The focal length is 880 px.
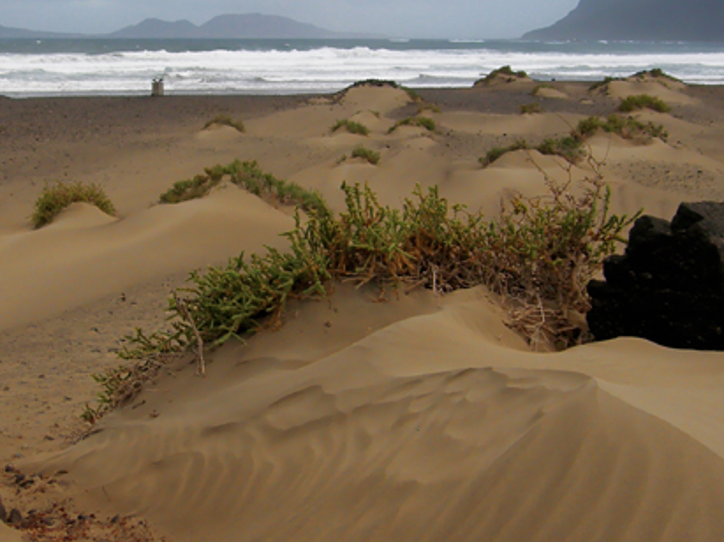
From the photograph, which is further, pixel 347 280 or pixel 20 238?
pixel 20 238

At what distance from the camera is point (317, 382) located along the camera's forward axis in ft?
15.4

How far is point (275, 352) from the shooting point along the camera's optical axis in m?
5.35

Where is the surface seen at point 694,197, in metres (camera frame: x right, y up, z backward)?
(4.67, 1.06, -13.00)

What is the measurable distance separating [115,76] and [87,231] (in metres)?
36.2

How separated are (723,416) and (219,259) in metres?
7.10

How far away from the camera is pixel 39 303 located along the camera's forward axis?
8.88 metres

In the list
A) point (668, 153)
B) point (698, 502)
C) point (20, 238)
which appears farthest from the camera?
point (668, 153)

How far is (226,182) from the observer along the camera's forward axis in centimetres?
1217

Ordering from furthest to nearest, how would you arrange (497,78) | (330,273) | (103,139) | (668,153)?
(497,78) → (103,139) → (668,153) → (330,273)

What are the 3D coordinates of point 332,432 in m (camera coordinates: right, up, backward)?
(-0.15, -0.77, -4.30)

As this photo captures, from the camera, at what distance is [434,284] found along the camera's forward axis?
18.6 ft

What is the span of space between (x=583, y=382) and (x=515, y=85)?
34378 millimetres

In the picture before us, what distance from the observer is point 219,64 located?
59144mm

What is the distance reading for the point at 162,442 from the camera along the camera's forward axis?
15.7 feet

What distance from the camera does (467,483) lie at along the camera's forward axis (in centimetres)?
351

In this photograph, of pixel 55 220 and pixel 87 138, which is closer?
pixel 55 220

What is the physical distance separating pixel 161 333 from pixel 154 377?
14.4 inches

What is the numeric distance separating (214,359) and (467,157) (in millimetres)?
13289

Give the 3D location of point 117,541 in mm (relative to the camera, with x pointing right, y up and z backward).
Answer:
(-1119, -1228, -4005)

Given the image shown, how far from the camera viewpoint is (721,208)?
534 cm

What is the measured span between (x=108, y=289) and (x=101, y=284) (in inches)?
7.3

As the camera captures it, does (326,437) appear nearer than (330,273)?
Yes
